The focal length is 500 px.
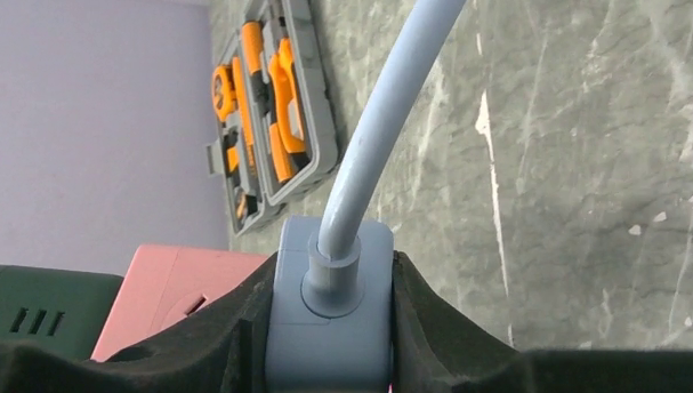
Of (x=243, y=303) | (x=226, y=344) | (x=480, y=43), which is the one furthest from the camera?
(x=480, y=43)

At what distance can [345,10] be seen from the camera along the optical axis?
0.362 metres

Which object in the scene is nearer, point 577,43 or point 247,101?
point 577,43

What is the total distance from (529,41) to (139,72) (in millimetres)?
599

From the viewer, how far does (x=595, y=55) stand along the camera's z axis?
0.192 metres

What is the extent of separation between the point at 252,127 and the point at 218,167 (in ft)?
0.416

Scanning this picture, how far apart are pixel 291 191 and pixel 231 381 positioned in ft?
1.103

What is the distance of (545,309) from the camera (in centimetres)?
22.2

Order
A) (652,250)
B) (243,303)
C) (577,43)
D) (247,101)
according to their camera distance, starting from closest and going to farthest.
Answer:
(243,303) → (652,250) → (577,43) → (247,101)

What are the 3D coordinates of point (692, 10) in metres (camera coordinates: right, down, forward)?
(0.115, -0.062, 0.160)

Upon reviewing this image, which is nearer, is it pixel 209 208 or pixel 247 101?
pixel 247 101

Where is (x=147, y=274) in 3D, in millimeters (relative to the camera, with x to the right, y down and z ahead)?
(-60, 24, 150)

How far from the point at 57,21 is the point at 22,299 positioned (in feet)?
1.975

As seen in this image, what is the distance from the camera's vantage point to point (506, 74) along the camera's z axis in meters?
0.233

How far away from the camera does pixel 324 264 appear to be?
4.15 inches

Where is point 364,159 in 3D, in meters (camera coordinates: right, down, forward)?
(0.004, -0.007, 0.096)

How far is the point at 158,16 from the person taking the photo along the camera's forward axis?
70.2cm

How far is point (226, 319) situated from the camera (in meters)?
0.092

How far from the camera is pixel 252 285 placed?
112 millimetres

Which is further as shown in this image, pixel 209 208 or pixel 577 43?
pixel 209 208

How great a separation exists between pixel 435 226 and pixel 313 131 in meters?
0.128

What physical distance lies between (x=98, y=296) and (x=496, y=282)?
7.01 inches

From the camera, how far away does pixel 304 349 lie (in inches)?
4.20
